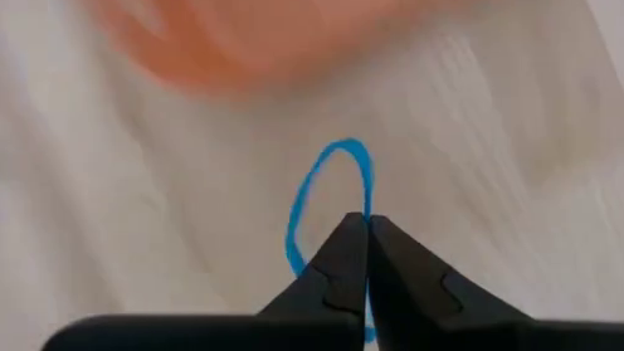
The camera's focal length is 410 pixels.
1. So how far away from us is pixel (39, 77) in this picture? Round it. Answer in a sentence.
Looking through the camera, pixel (39, 77) is about 19 cm away.
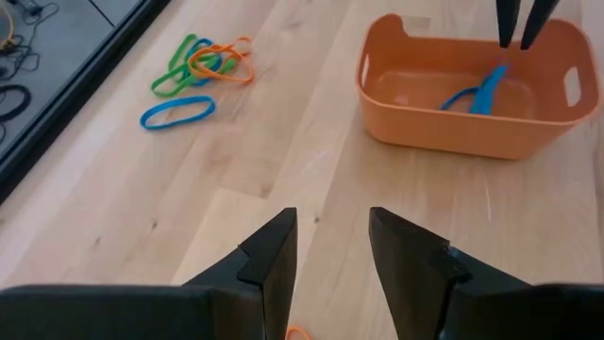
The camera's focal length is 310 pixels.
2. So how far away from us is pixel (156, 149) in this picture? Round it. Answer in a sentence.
Looking through the camera, pixel (156, 149) is about 30 cm away.
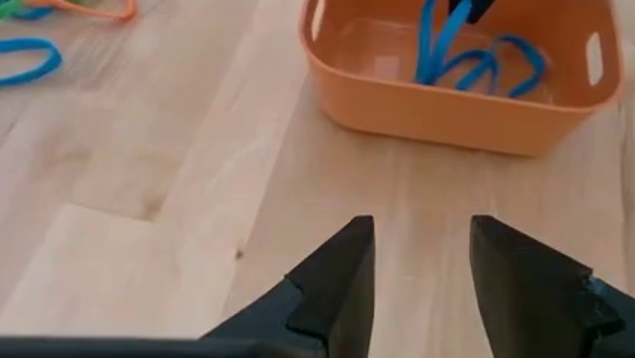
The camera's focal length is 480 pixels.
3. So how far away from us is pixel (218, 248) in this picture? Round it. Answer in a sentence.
Looking through the camera, pixel (218, 248) is about 24 cm away.
